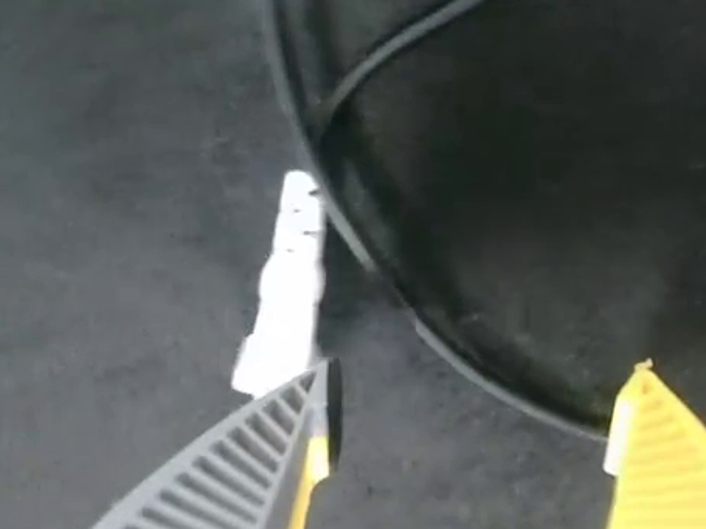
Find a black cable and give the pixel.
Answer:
(360, 253)

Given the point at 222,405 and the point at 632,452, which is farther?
the point at 222,405

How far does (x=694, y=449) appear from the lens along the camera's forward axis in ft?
0.331

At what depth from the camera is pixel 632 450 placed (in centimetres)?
10.2

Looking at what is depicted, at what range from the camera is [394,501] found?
0.493 feet

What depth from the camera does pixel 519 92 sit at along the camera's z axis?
4.65 inches

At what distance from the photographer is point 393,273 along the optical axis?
134 millimetres

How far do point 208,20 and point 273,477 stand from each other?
81 millimetres

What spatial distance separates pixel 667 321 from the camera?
123 mm

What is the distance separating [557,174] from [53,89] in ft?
0.318

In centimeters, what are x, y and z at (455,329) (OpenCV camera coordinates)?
(2.0, 1.3, 13.5)

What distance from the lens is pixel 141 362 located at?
0.510 ft

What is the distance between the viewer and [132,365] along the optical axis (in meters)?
0.156

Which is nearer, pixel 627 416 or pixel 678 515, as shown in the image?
pixel 678 515

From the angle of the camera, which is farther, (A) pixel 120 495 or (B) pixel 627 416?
(A) pixel 120 495

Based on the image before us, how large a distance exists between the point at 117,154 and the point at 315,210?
42 millimetres

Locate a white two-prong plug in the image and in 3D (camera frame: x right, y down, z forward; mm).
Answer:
[278,290], at (-14, 5, 130)

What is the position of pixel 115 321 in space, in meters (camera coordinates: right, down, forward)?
(-0.051, 0.012, 0.154)

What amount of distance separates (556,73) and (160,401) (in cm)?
10.6
